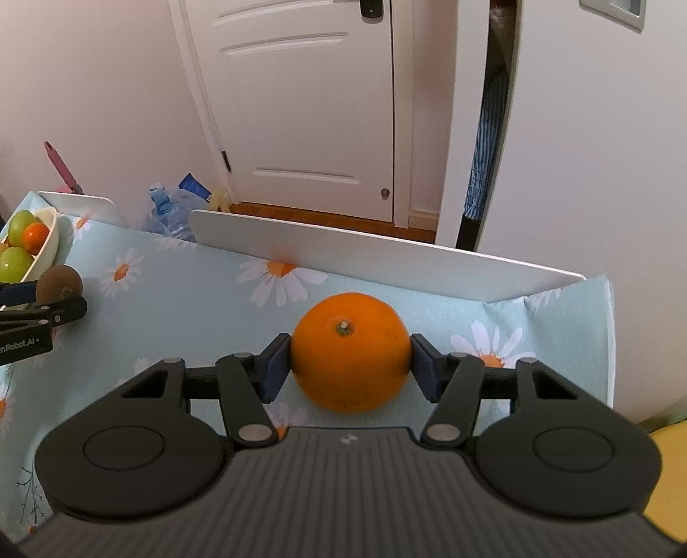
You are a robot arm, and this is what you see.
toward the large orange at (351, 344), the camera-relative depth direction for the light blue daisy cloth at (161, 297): closer
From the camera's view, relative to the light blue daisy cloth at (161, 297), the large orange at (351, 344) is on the right.
